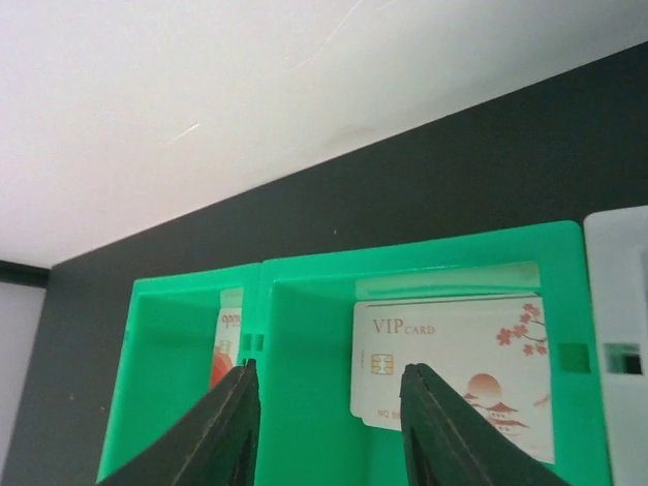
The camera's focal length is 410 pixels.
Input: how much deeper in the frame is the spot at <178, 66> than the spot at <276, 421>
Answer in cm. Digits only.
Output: 4.1
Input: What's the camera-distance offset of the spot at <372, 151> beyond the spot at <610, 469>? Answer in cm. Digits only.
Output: 16.9
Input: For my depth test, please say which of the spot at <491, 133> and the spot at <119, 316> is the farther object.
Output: spot at <119, 316>
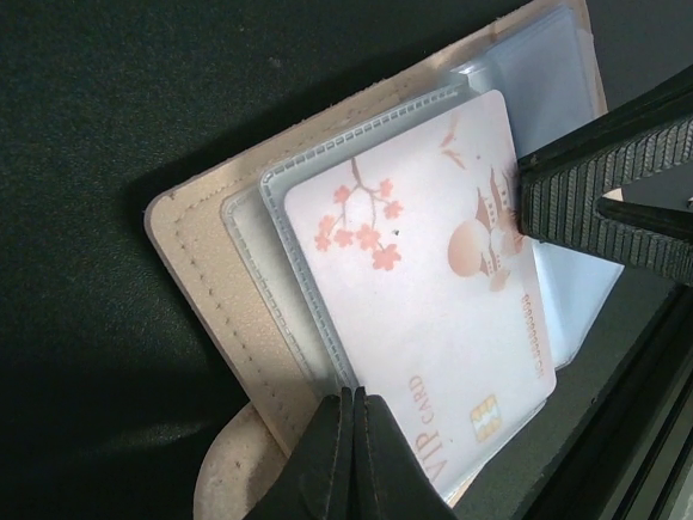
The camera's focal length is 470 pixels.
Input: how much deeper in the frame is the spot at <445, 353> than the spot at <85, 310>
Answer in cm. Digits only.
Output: 3.5
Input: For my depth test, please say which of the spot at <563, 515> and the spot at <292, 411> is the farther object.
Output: spot at <563, 515>
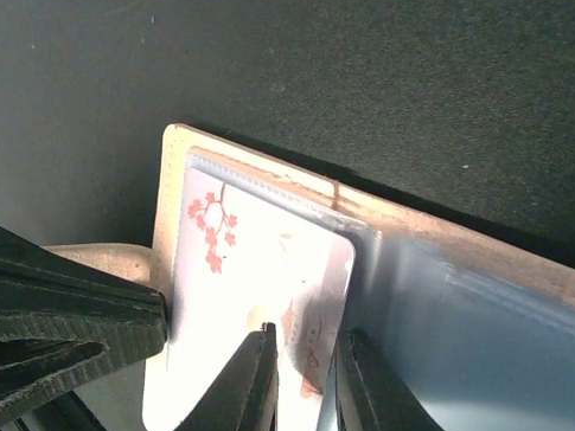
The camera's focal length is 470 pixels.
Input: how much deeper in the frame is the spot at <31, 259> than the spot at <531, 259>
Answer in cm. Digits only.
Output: 4.8
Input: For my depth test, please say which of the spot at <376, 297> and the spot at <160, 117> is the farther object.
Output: spot at <160, 117>
